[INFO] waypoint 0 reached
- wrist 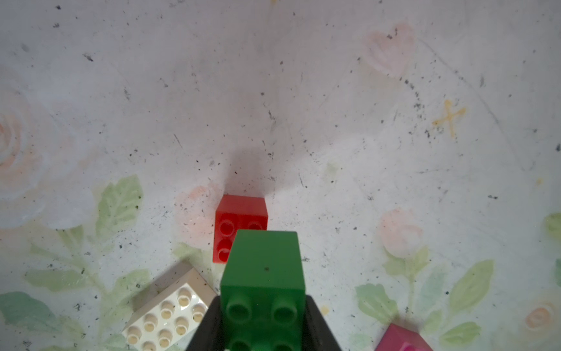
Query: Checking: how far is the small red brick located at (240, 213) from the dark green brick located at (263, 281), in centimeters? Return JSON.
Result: {"estimate_cm": 5.2}
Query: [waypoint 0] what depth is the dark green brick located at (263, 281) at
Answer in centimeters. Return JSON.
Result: {"estimate_cm": 8.1}
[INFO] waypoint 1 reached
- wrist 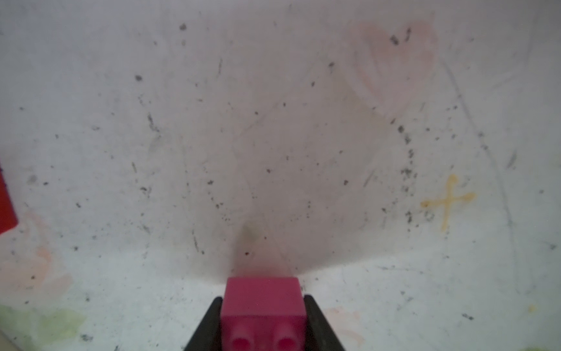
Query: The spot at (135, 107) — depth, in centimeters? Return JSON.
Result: {"estimate_cm": 7.8}
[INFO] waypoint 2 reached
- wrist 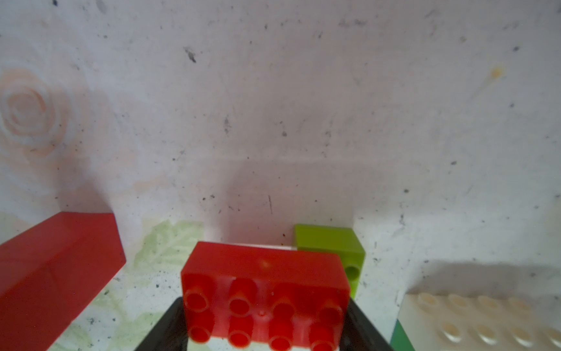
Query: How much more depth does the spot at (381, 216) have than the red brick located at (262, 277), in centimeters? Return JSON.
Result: {"estimate_cm": 4.0}
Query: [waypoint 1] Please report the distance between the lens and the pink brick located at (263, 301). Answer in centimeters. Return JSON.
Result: {"estimate_cm": 8.2}
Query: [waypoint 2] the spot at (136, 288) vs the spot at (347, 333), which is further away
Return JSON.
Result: {"estimate": "spot at (136, 288)"}
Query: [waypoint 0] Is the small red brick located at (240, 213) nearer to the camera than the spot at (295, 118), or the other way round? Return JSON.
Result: {"estimate": "small red brick located at (240, 213)"}
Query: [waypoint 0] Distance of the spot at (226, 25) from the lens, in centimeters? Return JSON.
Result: {"estimate_cm": 14.5}
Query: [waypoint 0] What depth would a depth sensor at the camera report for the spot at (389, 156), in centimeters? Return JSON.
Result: {"estimate_cm": 17.5}
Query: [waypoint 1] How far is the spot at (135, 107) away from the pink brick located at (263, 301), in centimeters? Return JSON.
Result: {"estimate_cm": 8.4}
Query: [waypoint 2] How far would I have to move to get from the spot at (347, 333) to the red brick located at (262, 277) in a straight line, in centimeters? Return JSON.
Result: {"estimate_cm": 3.6}
